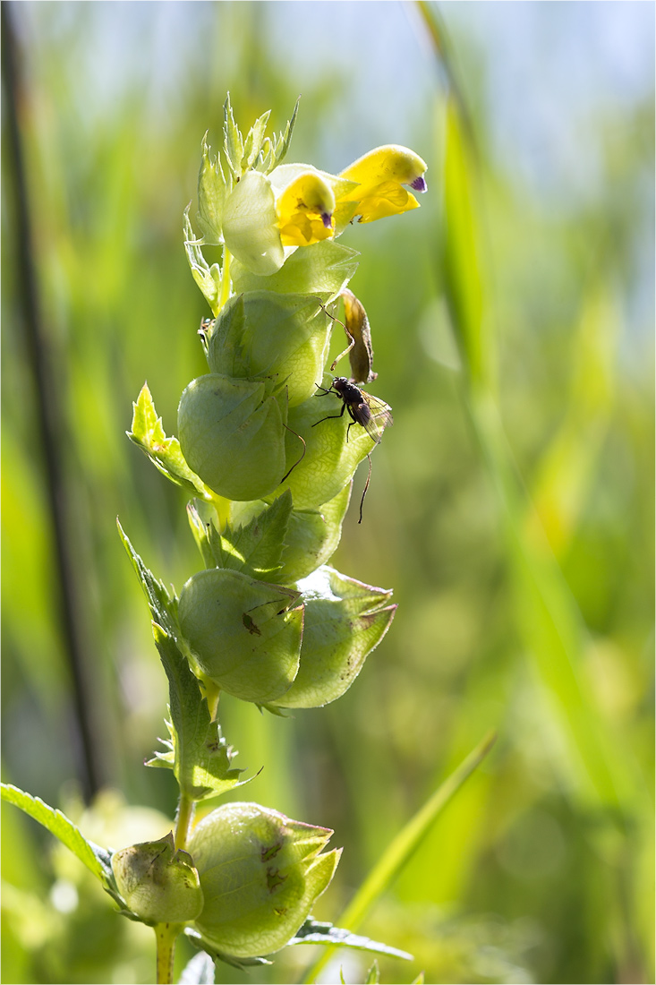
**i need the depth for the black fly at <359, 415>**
5 inches

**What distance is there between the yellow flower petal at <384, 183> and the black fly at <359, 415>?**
1 inch

